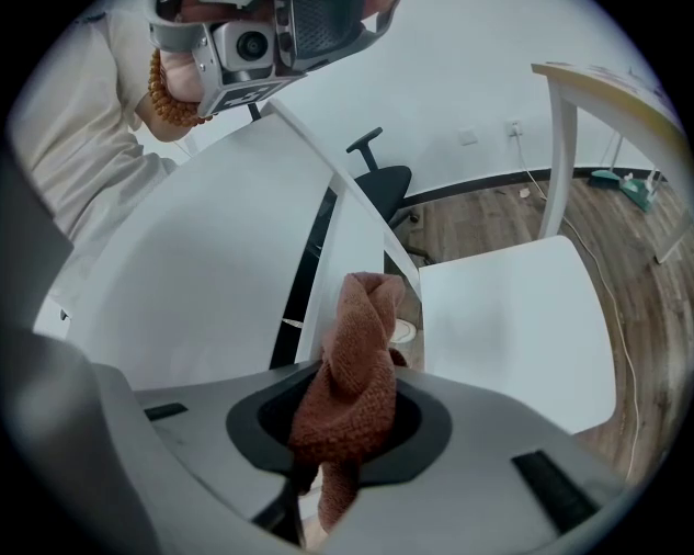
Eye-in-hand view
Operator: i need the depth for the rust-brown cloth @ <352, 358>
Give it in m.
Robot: Estimated at 0.082m.
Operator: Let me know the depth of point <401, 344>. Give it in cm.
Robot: 72.9cm or so.
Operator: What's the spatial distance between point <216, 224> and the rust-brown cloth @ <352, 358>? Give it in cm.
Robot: It comes to 11.0cm.
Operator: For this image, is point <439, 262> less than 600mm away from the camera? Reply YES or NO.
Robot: NO.
